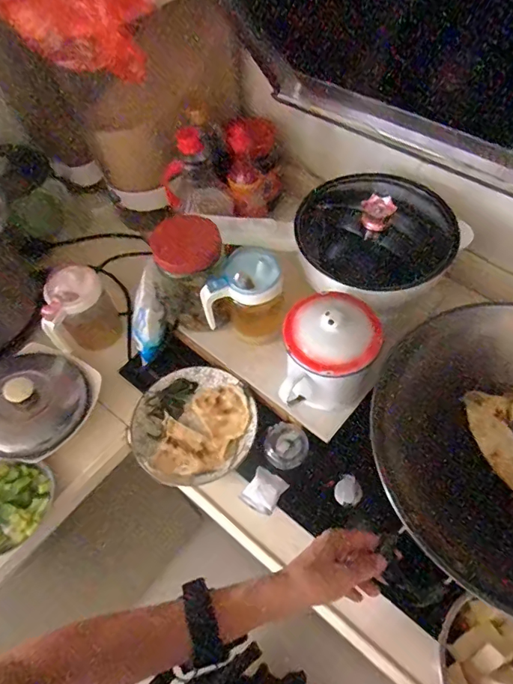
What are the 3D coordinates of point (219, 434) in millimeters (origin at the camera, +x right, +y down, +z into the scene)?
(-53, 135, 674)

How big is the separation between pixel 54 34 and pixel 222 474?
1.966ft

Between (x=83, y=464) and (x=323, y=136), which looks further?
(x=323, y=136)

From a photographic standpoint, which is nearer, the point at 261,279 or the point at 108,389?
the point at 261,279

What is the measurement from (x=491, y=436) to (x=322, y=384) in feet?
0.751

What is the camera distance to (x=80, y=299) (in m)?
0.692

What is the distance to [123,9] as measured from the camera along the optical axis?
2.004 feet

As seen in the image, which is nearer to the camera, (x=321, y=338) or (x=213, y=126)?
(x=321, y=338)

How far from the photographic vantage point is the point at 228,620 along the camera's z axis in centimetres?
40.9

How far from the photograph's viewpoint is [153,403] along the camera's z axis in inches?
27.60

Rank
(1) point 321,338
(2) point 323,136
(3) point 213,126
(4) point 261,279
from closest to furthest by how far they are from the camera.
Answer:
(1) point 321,338 → (4) point 261,279 → (3) point 213,126 → (2) point 323,136

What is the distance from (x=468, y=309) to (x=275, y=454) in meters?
0.333

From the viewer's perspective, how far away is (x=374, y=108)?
2.420 feet

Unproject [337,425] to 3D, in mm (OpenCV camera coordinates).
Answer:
(113, 118, 640)

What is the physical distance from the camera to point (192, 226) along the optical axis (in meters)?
0.642

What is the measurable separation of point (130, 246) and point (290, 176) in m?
0.351

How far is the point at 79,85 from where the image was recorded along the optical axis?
678 mm

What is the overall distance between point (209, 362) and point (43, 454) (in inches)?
10.45

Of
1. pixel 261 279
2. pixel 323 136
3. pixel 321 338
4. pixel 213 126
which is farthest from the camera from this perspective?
pixel 323 136

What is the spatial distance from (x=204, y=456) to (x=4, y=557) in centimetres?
28.4

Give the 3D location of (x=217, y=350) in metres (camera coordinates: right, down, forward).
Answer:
(-0.059, 0.013, 0.714)

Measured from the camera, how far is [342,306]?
560 millimetres

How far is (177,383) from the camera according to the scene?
2.341 ft
